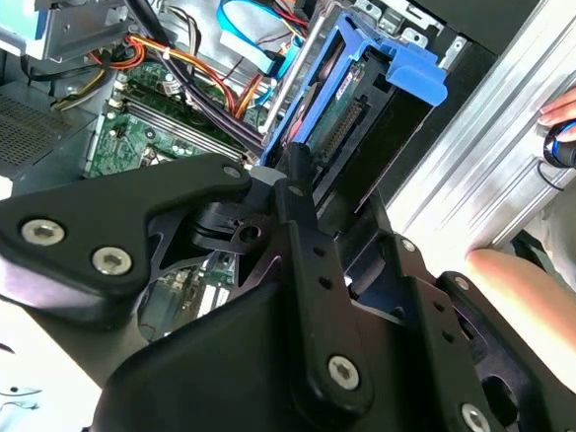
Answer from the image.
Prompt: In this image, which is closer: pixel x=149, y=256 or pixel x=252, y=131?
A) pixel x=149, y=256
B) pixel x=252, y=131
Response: A)

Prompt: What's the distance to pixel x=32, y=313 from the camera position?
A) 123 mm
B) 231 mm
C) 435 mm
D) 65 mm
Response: D)

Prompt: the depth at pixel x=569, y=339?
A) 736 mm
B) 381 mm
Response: B)

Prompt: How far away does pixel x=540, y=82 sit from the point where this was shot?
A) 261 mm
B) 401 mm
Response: B)

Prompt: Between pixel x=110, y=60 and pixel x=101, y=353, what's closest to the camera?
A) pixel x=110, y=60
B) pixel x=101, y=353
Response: B)

